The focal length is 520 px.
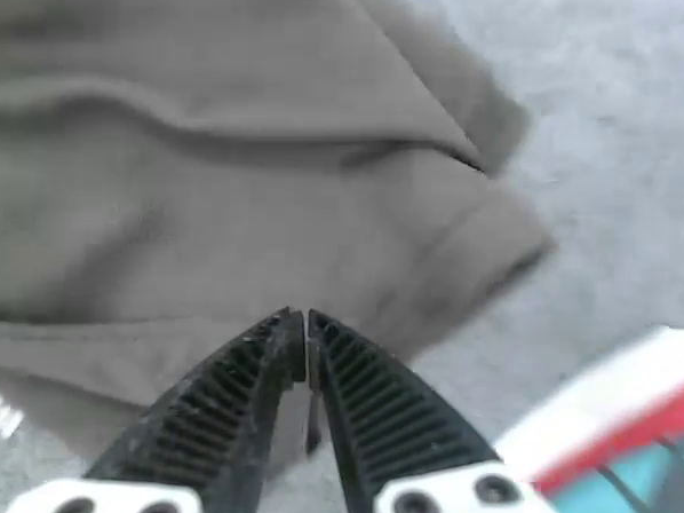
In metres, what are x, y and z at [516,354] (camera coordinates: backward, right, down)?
(-0.191, 0.064, 0.036)

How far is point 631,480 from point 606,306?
60mm

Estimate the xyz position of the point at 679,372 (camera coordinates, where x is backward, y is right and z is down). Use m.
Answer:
(-0.175, 0.113, 0.039)

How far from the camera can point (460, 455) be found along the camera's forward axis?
0.276ft

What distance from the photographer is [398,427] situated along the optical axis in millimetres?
91

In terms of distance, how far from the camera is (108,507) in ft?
0.232

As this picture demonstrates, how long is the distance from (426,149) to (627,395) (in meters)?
0.113

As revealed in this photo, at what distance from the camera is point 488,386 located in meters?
0.193

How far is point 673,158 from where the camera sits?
7.02 inches

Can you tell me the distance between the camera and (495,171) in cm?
17.3

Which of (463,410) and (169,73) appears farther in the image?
(463,410)

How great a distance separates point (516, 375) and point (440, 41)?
119 mm

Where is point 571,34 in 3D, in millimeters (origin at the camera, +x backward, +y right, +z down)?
(-165, 72, -69)

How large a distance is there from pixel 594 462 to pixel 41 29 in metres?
0.206

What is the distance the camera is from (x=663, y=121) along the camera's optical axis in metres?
0.175

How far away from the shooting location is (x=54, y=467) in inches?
7.18

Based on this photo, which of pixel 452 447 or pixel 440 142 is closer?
pixel 452 447

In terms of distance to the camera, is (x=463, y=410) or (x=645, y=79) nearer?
(x=645, y=79)

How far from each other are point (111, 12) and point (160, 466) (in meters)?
0.113

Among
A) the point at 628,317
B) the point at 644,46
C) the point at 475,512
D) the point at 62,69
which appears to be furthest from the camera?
the point at 628,317

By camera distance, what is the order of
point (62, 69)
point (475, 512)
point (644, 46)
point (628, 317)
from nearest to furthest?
point (475, 512), point (62, 69), point (644, 46), point (628, 317)

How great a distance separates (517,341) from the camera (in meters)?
0.190

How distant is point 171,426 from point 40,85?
96 millimetres
